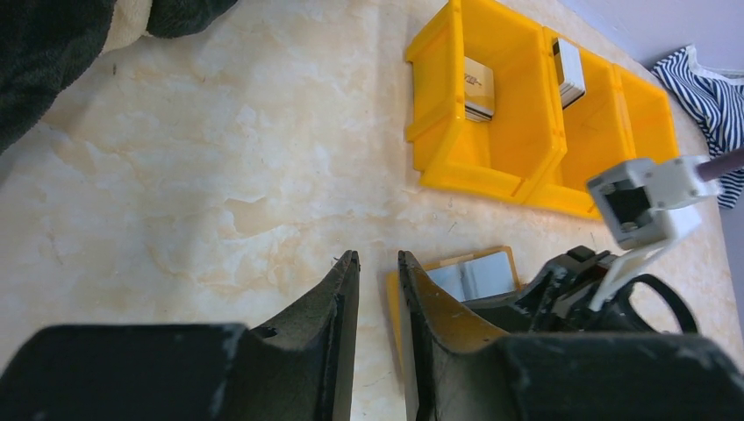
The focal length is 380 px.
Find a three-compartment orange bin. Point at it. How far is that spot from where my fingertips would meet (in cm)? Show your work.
Where the fingertips would meet: pixel (378, 259), depth ≈ 14.9 cm
Three-compartment orange bin: pixel (520, 158), depth ≈ 37.4 cm
Ahead = object depth - fingertip depth = 37.4 - 14.9 = 22.5 cm
Right of the fingertips ≈ 14.1 cm
Down from the fingertips ≈ -7.1 cm
Total distance = sqrt(ahead^2 + right^2 + down^2) = sqrt(22.5^2 + 14.1^2 + (-7.1)^2) = 27.5 cm
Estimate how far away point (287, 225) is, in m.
0.29
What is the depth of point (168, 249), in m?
0.25
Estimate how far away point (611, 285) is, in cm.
18.5
